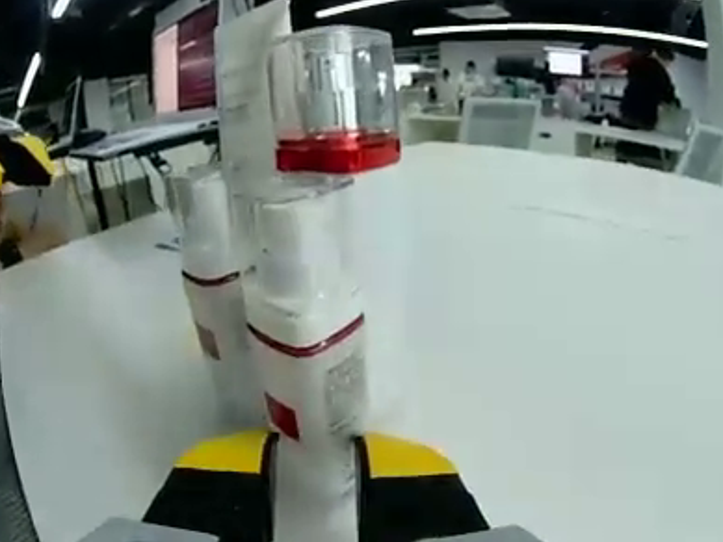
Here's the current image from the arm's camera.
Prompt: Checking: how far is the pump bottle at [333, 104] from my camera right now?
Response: around 12.0 centimeters

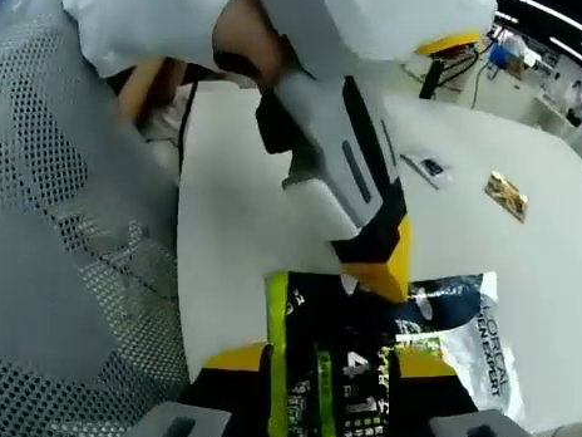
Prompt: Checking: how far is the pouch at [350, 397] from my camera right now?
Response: around 10.8 centimeters

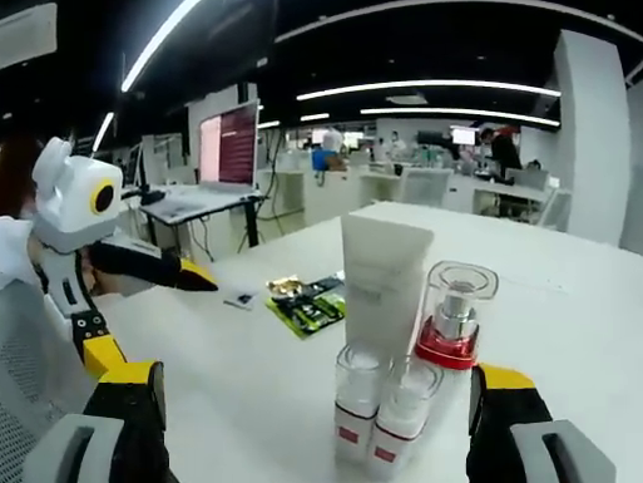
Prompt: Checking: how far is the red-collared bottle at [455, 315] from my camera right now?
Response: around 12.3 centimeters

